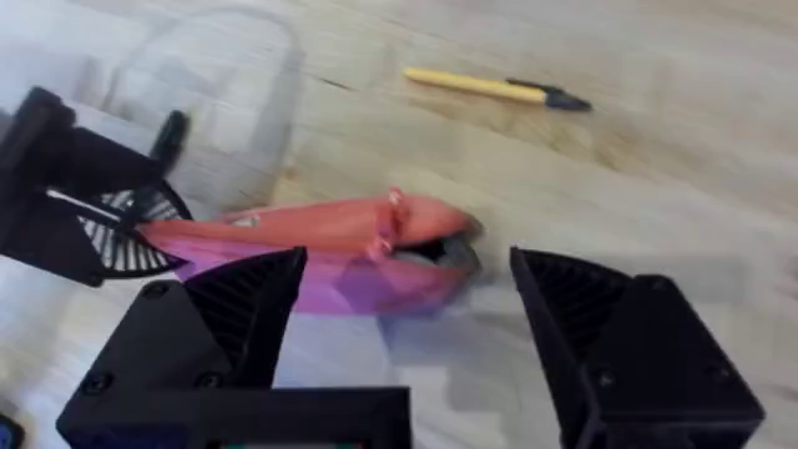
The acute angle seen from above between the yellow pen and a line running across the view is 16 degrees.
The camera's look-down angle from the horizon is 77 degrees.
